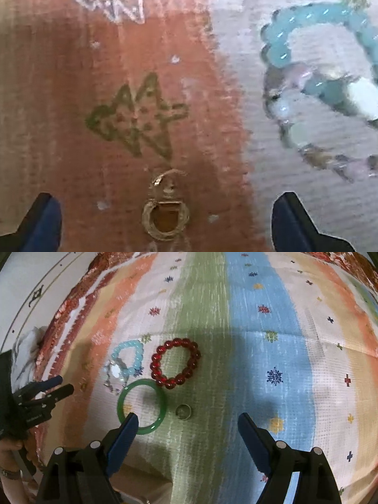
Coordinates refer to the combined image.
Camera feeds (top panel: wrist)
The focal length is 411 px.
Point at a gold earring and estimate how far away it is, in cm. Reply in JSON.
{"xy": [166, 211], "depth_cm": 15.6}
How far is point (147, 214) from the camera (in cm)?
15.5
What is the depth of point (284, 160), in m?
0.168
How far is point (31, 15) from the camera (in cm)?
19.1
